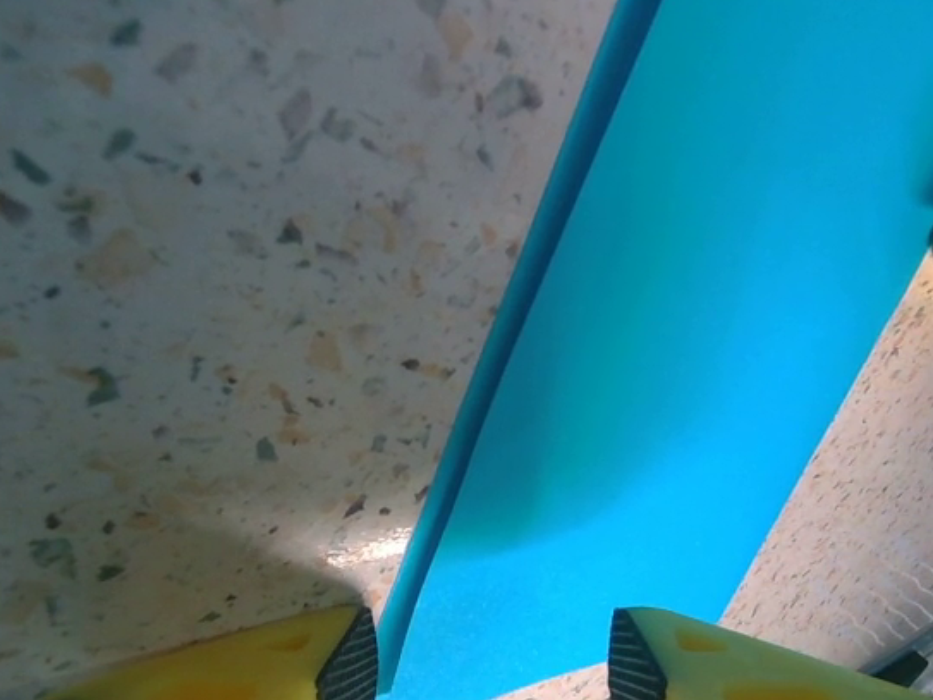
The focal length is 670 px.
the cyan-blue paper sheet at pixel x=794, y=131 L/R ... right
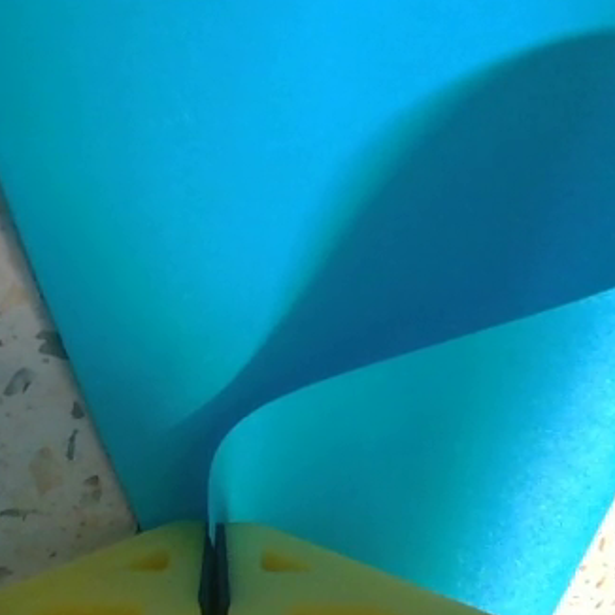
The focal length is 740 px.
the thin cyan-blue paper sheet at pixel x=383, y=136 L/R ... right
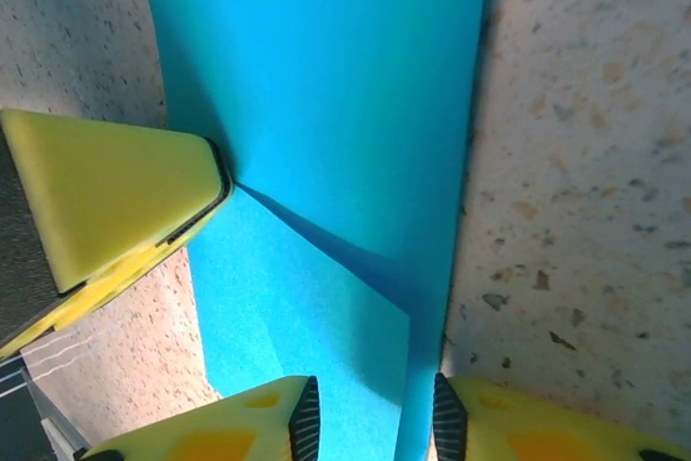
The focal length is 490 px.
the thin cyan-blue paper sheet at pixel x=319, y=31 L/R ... left
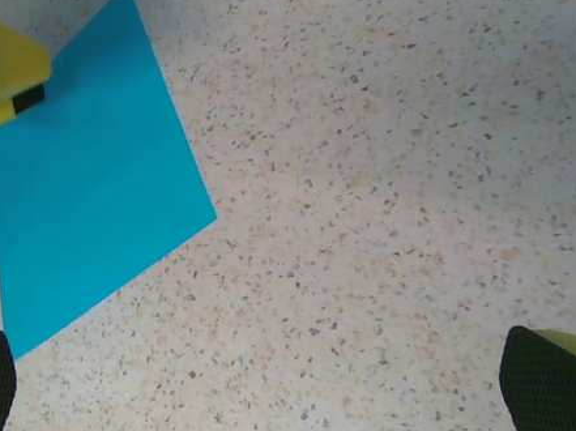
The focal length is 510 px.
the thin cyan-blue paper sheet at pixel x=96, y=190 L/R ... left
